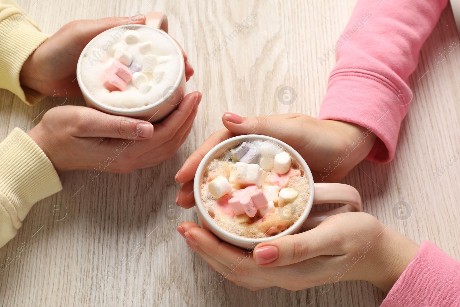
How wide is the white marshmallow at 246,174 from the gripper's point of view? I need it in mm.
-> 16mm
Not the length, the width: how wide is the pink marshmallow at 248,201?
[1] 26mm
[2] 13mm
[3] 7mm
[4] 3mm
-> [1]
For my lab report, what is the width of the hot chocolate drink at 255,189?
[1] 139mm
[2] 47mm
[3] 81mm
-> [3]
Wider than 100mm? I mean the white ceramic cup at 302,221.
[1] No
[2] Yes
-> [1]
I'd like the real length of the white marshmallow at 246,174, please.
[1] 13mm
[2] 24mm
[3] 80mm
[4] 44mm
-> [2]
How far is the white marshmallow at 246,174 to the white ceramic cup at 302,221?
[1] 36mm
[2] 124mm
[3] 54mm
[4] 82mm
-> [3]
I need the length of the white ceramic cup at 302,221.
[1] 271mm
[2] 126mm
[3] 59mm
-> [2]
